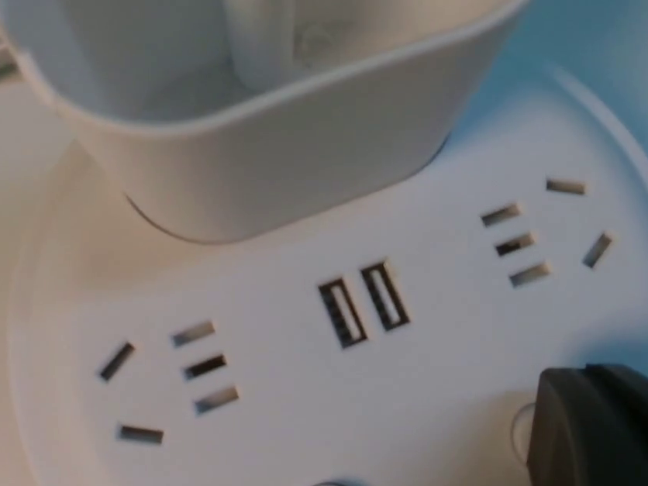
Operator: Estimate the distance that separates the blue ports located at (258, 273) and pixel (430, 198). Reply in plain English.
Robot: I can't find the blue ports in this picture.
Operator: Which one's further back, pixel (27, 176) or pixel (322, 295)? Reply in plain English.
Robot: Ranking pixel (27, 176) and pixel (322, 295) by depth, the farther comes out as pixel (27, 176).
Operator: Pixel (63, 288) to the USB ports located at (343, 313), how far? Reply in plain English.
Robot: Pixel (63, 288) and the USB ports located at (343, 313) sit about 2.2 inches from each other.
